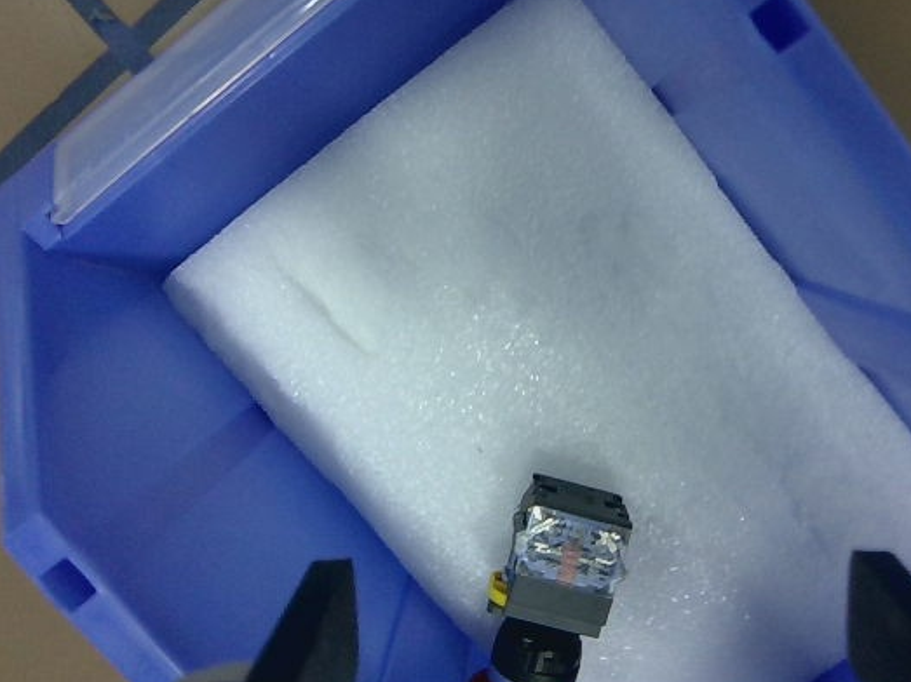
In the end effector frame, what up/down move lines me up with the red button seen at (561,581), in inches?
Answer: down 1.8 inches
Estimate the camera's range to the red button seen at (561,581). In inches, please.
Answer: about 10.0 inches
